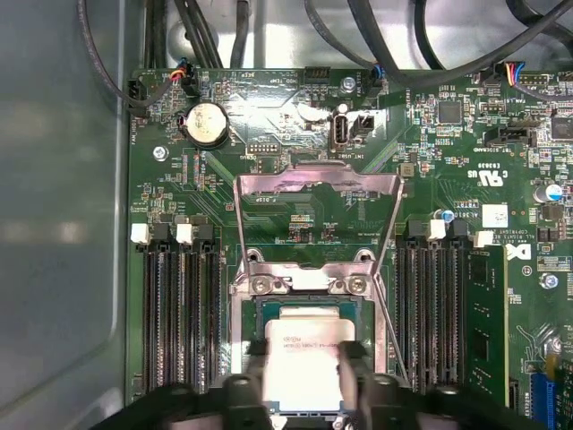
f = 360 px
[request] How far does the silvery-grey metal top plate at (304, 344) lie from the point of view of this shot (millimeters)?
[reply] 167 millimeters
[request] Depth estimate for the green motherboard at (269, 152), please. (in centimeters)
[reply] 17.9 centimeters
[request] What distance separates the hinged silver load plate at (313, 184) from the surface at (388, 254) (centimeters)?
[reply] 5.1 centimeters
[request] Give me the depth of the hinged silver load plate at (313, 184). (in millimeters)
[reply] 177 millimeters
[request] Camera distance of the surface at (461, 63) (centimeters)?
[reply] 19.4 centimeters
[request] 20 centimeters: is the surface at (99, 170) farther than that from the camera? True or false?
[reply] false
